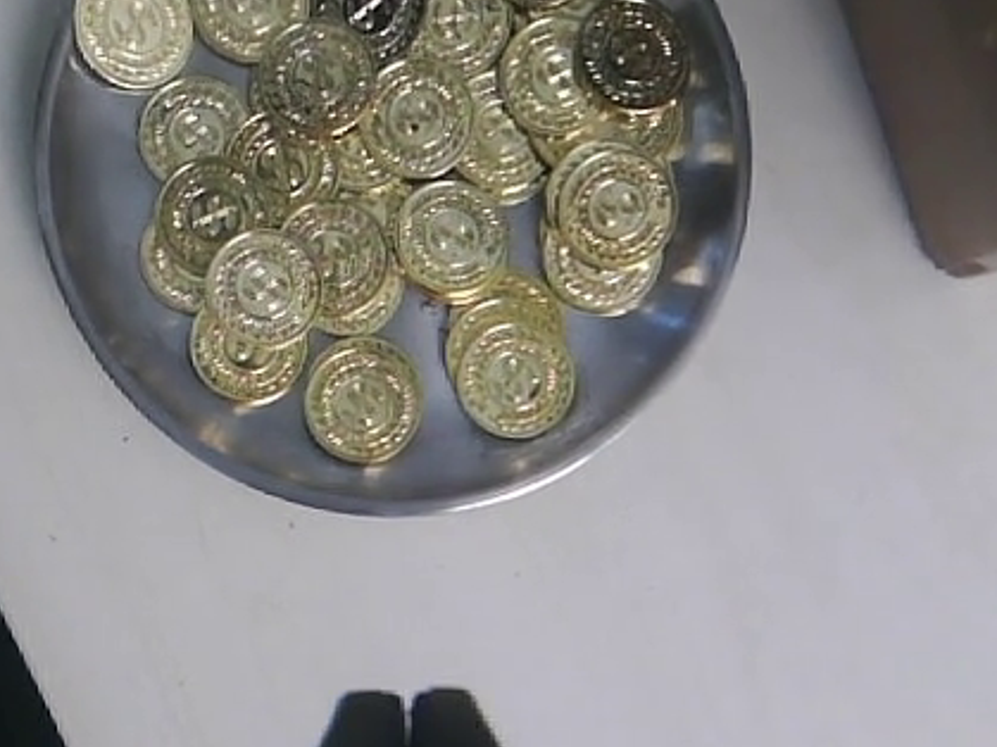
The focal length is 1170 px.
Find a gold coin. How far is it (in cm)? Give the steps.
Position in the image: (132, 22)
Opposite edges: (74, 24), (191, 24)
Apparent size = 191 - 74 = 117 px
True size ≈ 3.2 cm
Depth = focal length × true size / apparent size = 1170 × 3.2 / 117 = 32.0 cm
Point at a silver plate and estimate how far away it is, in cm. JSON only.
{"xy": [96, 184], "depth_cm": 33.8}
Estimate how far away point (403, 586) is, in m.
0.342
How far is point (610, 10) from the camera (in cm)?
33.6
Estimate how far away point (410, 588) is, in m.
0.342
